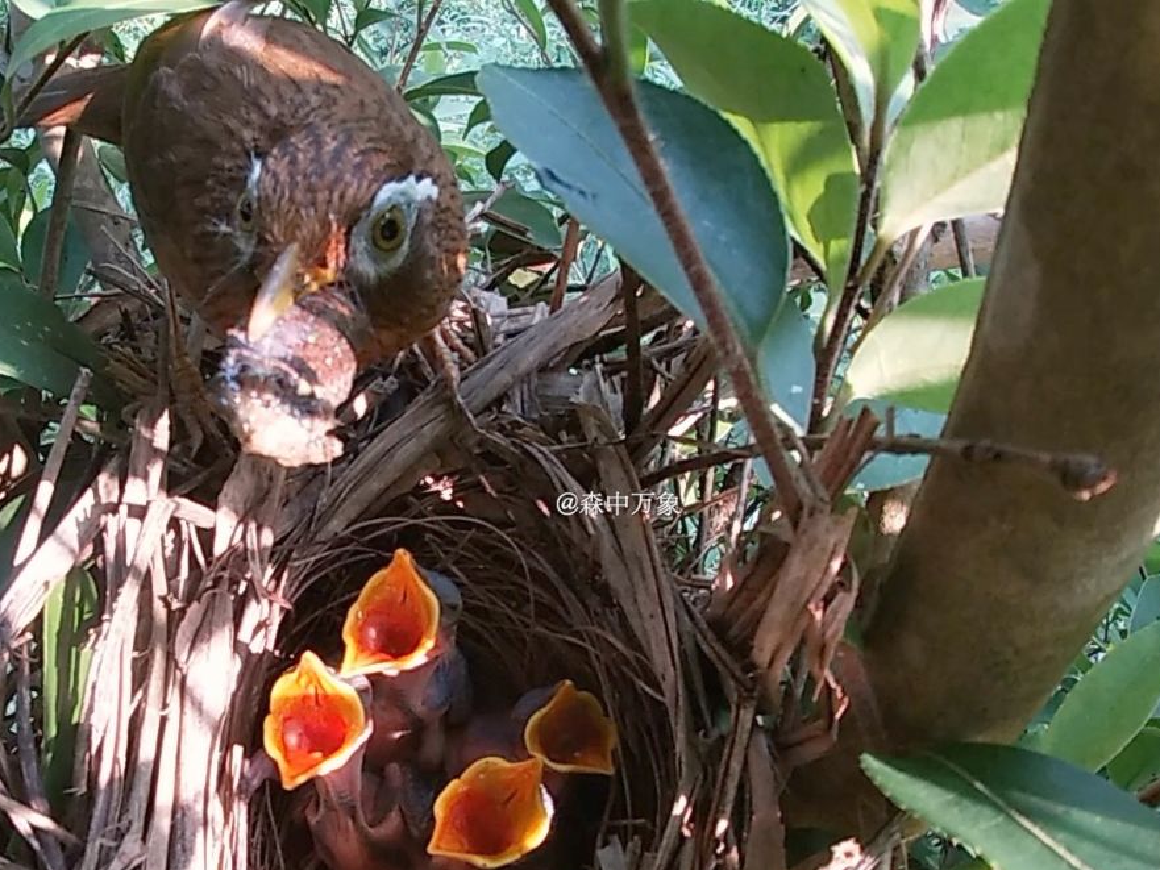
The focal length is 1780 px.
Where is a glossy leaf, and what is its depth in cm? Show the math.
Position in the image: (622, 198)
Opposite edges: (487, 66), (784, 279)
Size in the image = sqrt((784 - 487)**2 + (279 - 66)**2) = 365 px
Real size ~ 4.5 cm
Distance = focal length * real size / size in the image = 1780 * 4.5 / 365 = 21.9 cm
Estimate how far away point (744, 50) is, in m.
0.231
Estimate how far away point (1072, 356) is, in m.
0.195
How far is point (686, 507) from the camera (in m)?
0.326
